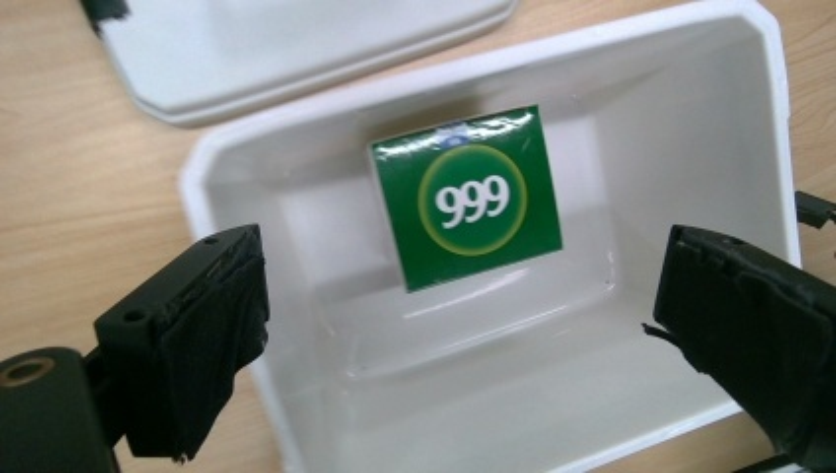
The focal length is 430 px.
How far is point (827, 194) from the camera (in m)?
0.338
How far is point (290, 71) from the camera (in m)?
0.243
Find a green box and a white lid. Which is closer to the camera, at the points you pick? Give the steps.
Green box: pixel (462, 170), depth ≈ 20.8 cm
White lid: pixel (215, 58), depth ≈ 23.6 cm
Compare the depths: 20.8 < 23.6
Closer to the camera: green box
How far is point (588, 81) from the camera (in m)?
0.252
